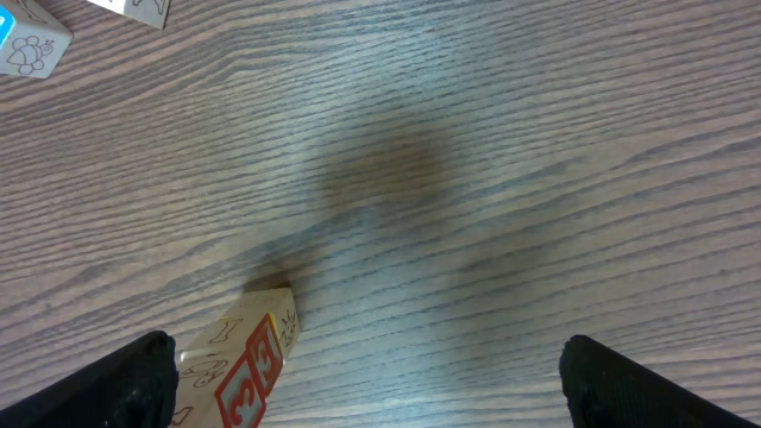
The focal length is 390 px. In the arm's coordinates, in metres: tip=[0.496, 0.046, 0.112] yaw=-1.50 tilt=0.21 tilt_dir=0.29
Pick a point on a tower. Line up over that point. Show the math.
Tower: at (244, 356)
Going straight down, the gripper lands at: (387, 228)
Gap right in the image ≈ -0.057 m
Gap up in the image ≈ -0.037 m
Image right, in the arm's axes = (cos(yaw), sin(yaw)) = (cos(-1.50), sin(-1.50)) = (0.071, -0.997)
Image up, in the arm's axes = (-sin(yaw), cos(yaw)) = (0.997, 0.071)
Move = gap right * image right + gap up * image up = -0.057 * (0.071, -0.997) + (-0.037) * (0.997, 0.071) = (-0.041, 0.054) m
New position = tip + move = (0.496, 0.046) + (-0.041, 0.054) = (0.455, 0.100) m
Length of the move = sqrt((-0.041)^2 + 0.054^2) = 0.068 m
Already lined up (within 0.02 m)? 0.068 >= 0.02, so no
